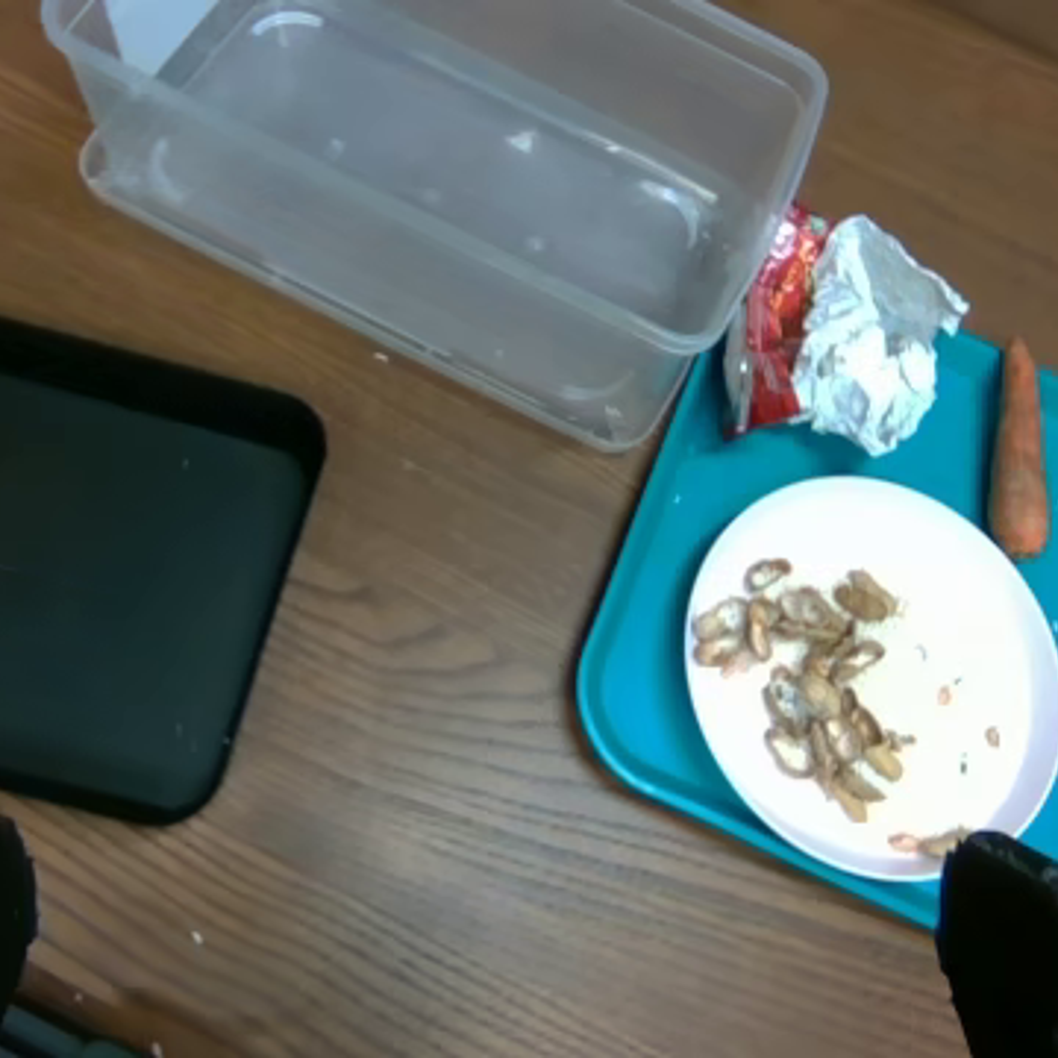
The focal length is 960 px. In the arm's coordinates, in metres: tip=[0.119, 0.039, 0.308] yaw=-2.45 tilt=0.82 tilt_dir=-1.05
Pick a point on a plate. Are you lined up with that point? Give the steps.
Plate: pixel (962, 689)
Going straight down, the gripper lands at: (343, 878)
Error right in the picture ≈ 0.284 m
Error up in the picture ≈ 0.086 m
Picture right, in the arm's axes = (cos(yaw), sin(yaw)) = (cos(-2.45), sin(-2.45)) = (-0.770, -0.638)
Picture up, in the arm's axes = (-sin(yaw), cos(yaw)) = (0.638, -0.770)
Move = error right * picture right + error up * picture up = 0.284 * (-0.770, -0.638) + 0.086 * (0.638, -0.770) = (-0.164, -0.247) m
Goal = tip + move = (0.119, 0.039) + (-0.164, -0.247) = (-0.045, -0.208) m
Length of the move = sqrt((-0.164)^2 + (-0.247)^2) = 0.296 m
Lined up (within 0.02 m)? 0.296 >= 0.02, so no
